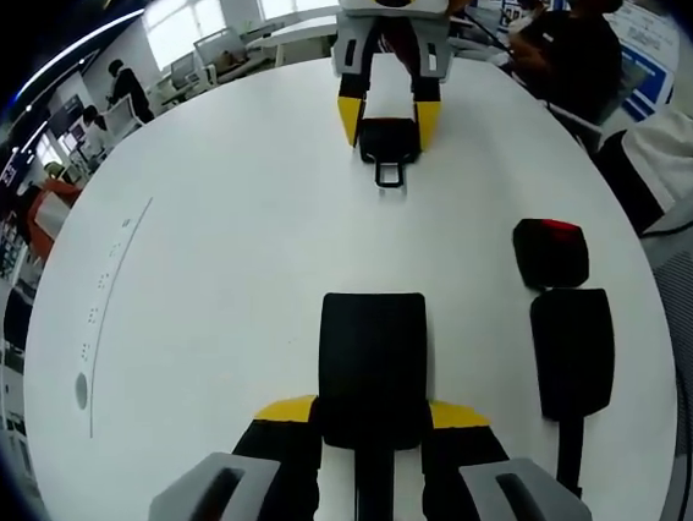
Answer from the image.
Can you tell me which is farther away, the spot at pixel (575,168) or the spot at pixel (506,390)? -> The spot at pixel (575,168) is the farther one.
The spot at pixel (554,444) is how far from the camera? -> Approximately 85 millimeters.
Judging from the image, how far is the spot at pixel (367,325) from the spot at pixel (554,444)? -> Somewhere around 140 millimeters.
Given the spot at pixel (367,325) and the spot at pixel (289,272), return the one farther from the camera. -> The spot at pixel (289,272) is further.
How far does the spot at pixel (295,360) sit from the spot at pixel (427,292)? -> Around 88 millimeters, point to point.
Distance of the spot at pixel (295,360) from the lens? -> Around 139 millimeters.
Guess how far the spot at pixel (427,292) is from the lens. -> About 150 millimeters from the camera.
